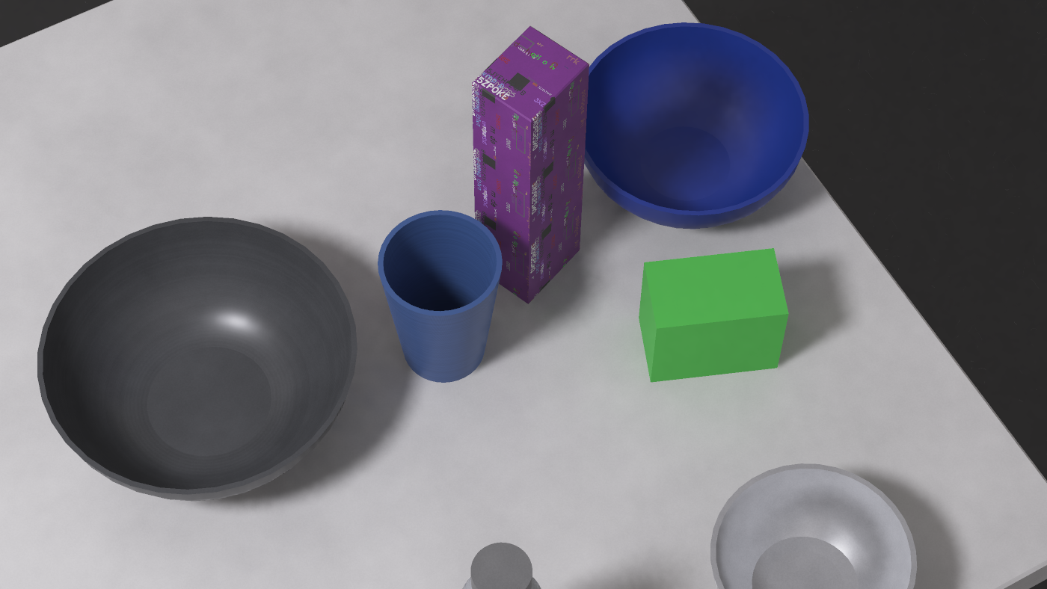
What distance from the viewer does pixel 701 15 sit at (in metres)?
2.499

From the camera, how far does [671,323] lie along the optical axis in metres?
1.256

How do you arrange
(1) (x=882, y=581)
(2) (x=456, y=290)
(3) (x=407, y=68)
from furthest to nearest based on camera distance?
(3) (x=407, y=68) > (2) (x=456, y=290) > (1) (x=882, y=581)

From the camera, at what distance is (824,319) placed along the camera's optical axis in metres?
1.329

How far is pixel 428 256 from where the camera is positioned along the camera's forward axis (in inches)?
50.48

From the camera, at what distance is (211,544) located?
1253 millimetres

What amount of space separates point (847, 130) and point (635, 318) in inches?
44.99

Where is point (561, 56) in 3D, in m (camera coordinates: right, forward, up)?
(0.020, 1.196, 0.125)

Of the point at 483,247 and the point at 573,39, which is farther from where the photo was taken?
the point at 573,39

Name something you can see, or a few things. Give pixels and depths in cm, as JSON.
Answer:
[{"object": "box", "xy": [531, 158], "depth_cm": 120.4}, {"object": "block", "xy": [712, 315], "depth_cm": 125.9}]

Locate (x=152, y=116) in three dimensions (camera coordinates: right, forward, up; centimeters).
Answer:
(-22.9, 140.1, 10.9)

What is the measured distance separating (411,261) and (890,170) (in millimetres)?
1209

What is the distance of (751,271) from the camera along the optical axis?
1.273m

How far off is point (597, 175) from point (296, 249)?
180 mm

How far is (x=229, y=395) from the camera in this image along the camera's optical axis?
1.296 meters

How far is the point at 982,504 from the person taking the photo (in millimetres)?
1268

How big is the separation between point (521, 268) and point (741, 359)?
13.6 centimetres

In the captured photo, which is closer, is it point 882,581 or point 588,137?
point 882,581
